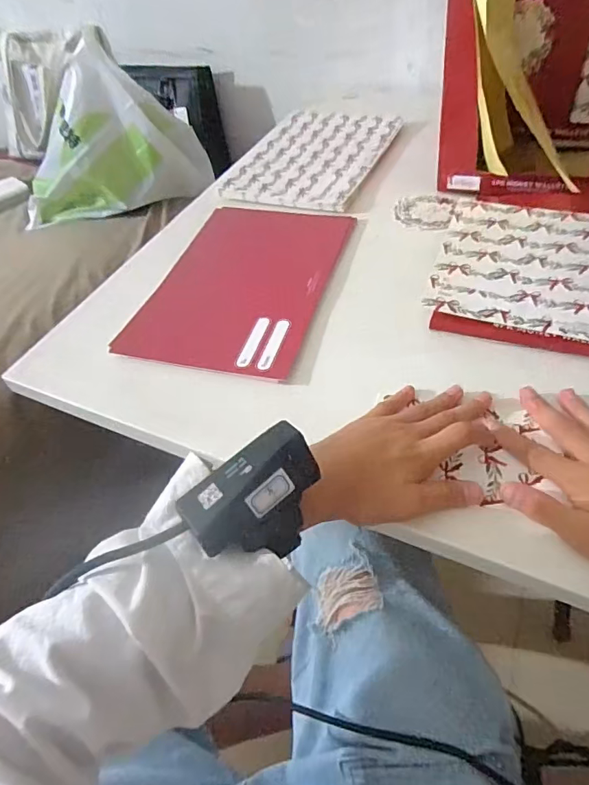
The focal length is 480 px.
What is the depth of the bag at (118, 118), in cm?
78.1
